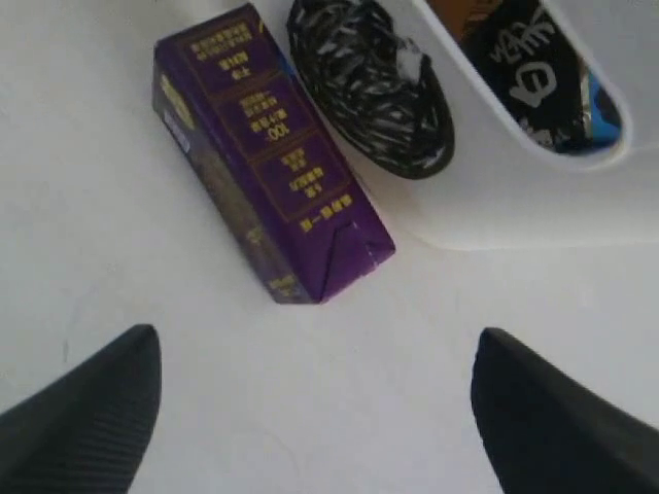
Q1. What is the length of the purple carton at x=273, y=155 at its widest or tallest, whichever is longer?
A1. ~8.8 cm

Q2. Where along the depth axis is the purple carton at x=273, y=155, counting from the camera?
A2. ~14.9 cm

